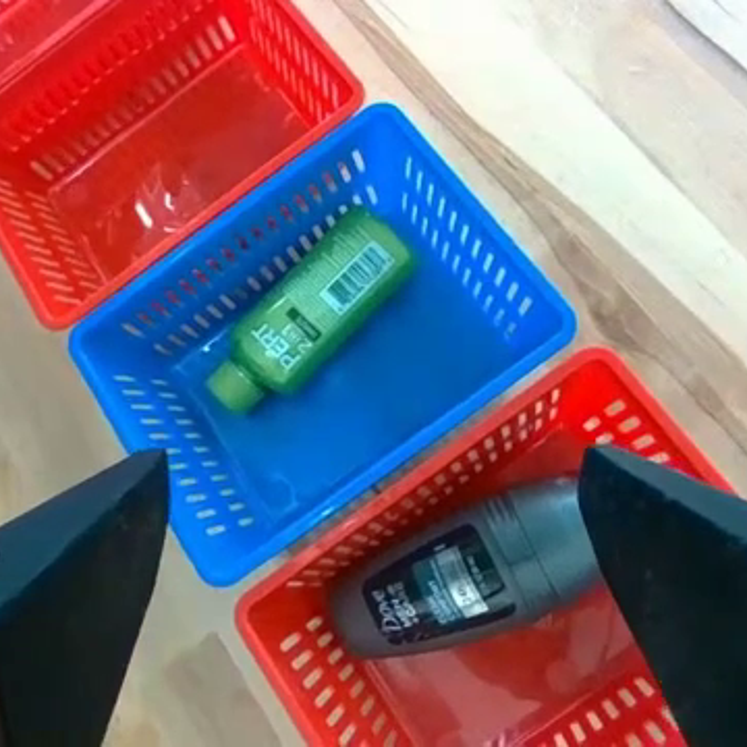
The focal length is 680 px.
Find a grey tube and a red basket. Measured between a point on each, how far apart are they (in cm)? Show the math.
Grey tube: at (465, 582), depth ~ 22.8 cm
Red basket: at (602, 685), depth ~ 24.9 cm
Difference in the image plane ~ 7.2 cm
Depth difference = 24.9 - 22.8 = 2.1 cm
Straight-line distance = sqrt(difference in the image plane**2 + depth difference**2) = sqrt(7.2**2 + 2.1**2) = 7.5 cm
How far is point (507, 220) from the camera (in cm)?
29.2
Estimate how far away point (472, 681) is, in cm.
25.8
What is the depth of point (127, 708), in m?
0.283
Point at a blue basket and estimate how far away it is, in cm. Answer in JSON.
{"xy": [499, 270], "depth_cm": 24.4}
